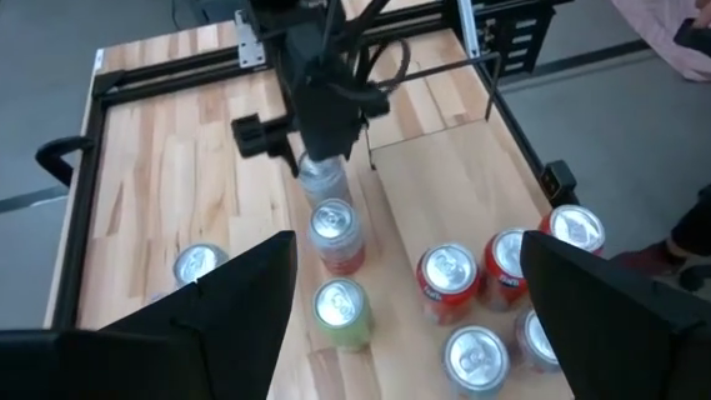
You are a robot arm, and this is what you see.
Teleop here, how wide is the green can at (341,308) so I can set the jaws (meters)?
Approx. 0.057 meters

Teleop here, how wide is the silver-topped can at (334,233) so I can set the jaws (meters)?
Approx. 0.062 meters

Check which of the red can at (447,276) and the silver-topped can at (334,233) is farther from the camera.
The silver-topped can

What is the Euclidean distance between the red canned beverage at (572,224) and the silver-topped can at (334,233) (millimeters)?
Approx. 269 millimeters

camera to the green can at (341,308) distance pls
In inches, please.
Approx. 17.1 inches

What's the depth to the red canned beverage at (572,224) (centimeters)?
Approx. 42.5 centimeters

